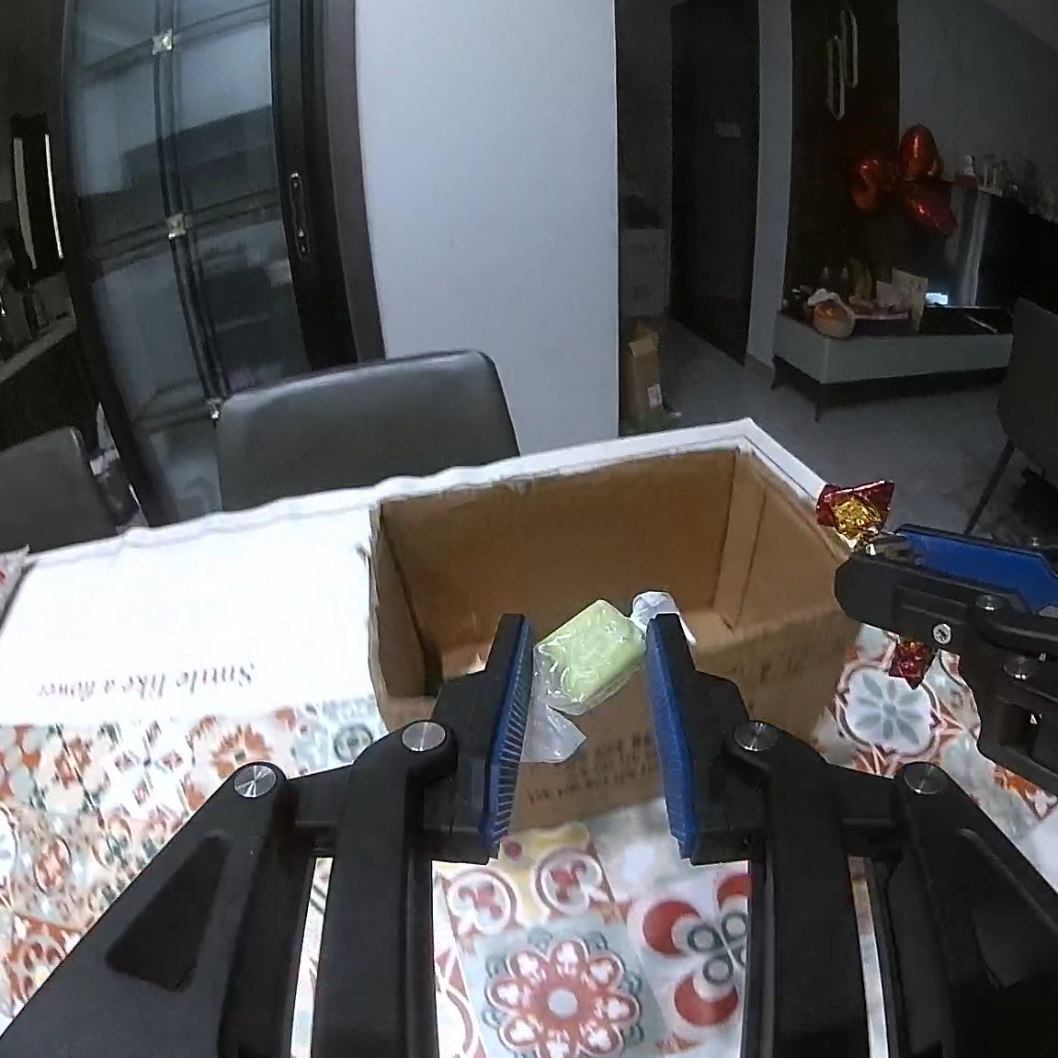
Grasp planning: width of the green snack?
2.6 centimetres

Checking: how far is the green snack from my camera right now?
12.8 centimetres

